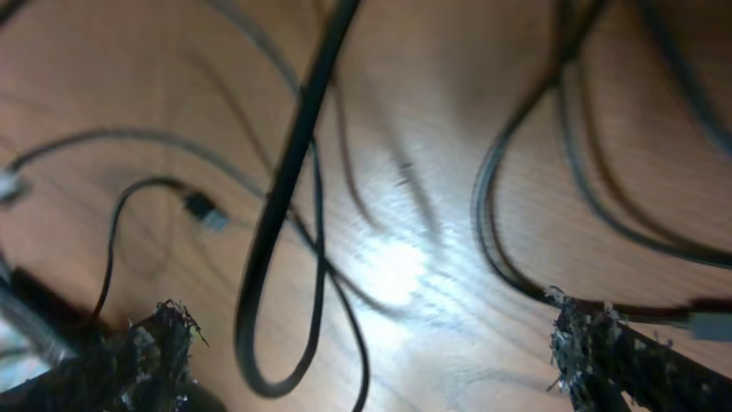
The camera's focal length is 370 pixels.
What depth does the camera see the surface at (364, 143) at?

7.9 in

Is the surface at (674, 369) at less than 1 in from the camera? True or false?

false

whats closer to the camera the surface at (57, 268) or the surface at (39, 133)

the surface at (39, 133)

